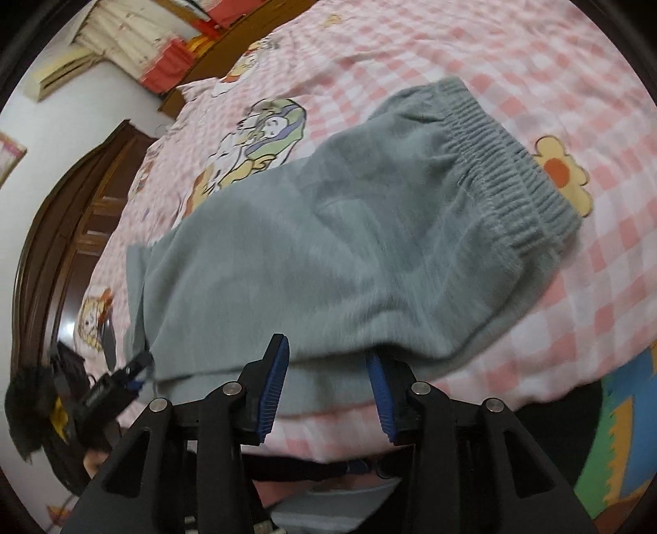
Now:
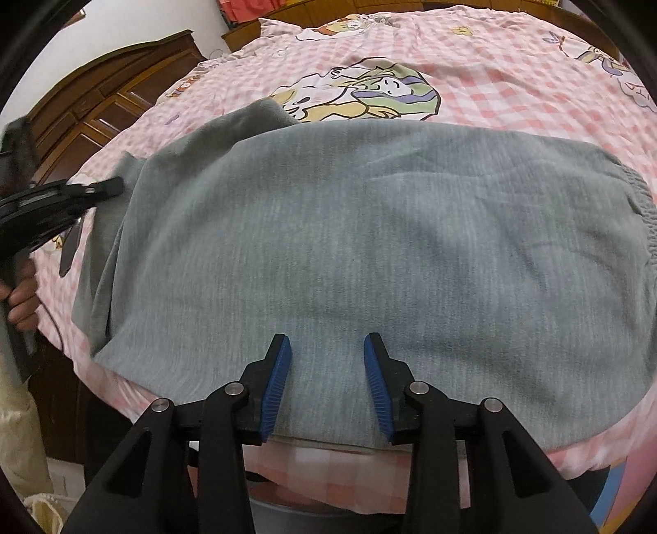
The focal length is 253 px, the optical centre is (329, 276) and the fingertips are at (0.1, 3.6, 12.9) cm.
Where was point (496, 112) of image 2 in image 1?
[351, 101]
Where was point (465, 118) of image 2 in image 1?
[324, 127]
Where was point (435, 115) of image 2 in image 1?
[300, 140]
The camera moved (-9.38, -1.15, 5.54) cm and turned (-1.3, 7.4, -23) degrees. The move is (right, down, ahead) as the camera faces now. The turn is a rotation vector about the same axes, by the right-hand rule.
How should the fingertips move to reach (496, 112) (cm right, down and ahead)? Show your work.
Match in image 1: (351, 101)
Lens distortion: too large to triangulate
Estimated depth ≈ 16.3 cm
Right of the camera ≈ 15.9 cm
Down from the camera ≈ -15.6 cm
From the fingertips = (right, down, depth) - fingertips = (15.9, -15.6, 16.3) - (0.1, 3.6, 12.9) = (15.8, -19.2, 3.4) cm
Between the fingers? no
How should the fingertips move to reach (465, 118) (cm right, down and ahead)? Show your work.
Match in image 1: (324, 127)
Lens distortion: too large to triangulate
Estimated depth ≈ 16.5 cm
Right of the camera ≈ 11.9 cm
Down from the camera ≈ -13.8 cm
From the fingertips = (right, down, depth) - fingertips = (11.9, -13.8, 16.5) - (0.1, 3.6, 12.9) = (11.8, -17.4, 3.6) cm
Between the fingers? no
